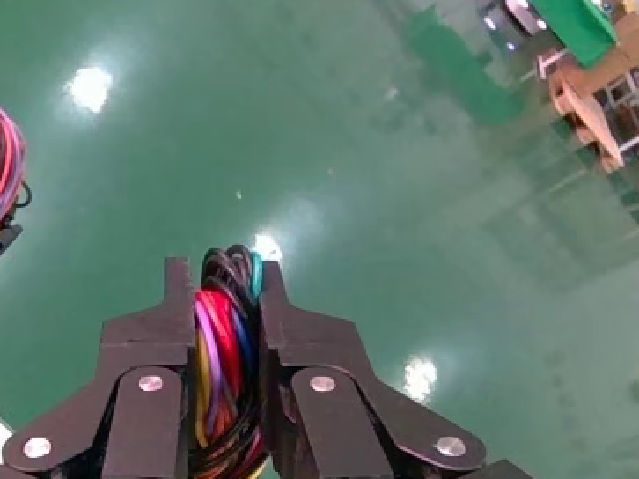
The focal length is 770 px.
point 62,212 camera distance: 168.0 cm
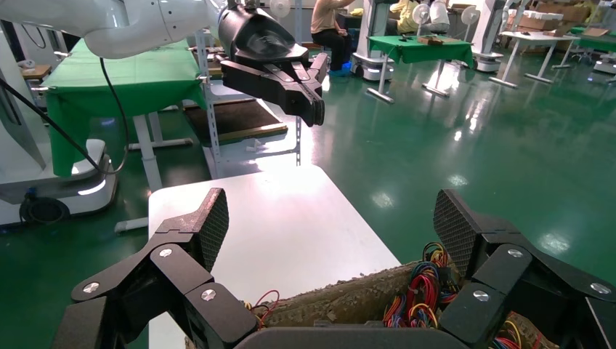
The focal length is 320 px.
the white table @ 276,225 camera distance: 89.6 cm
